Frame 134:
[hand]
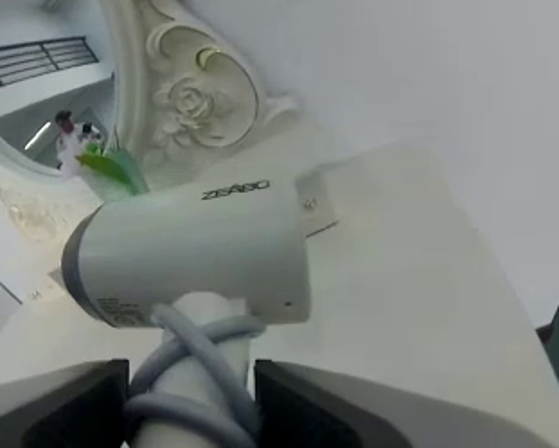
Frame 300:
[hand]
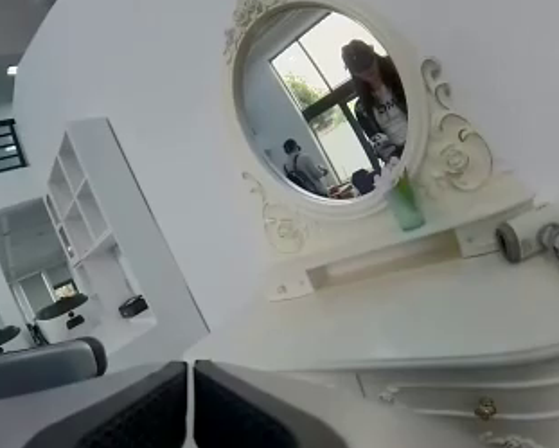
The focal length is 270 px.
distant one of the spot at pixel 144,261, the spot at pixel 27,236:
The spot at pixel 27,236.
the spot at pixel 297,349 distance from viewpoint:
21.5 inches.
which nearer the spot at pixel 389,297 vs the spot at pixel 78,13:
The spot at pixel 389,297.
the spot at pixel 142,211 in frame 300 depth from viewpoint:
49.6 inches.
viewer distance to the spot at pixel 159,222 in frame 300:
50.2 inches.
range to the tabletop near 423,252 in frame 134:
10.3 inches.
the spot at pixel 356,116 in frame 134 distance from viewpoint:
14.2 inches.
